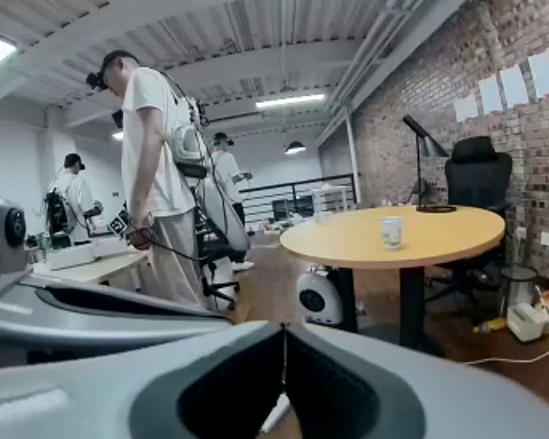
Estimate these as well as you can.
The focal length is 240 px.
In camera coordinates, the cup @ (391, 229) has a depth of 692 millimeters.
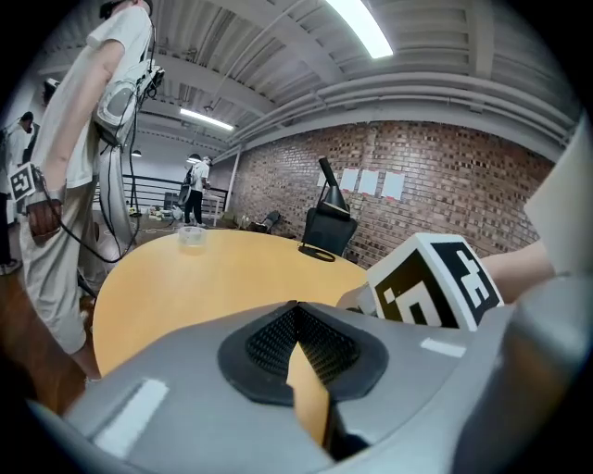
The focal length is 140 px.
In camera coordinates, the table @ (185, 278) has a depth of 293 millimeters.
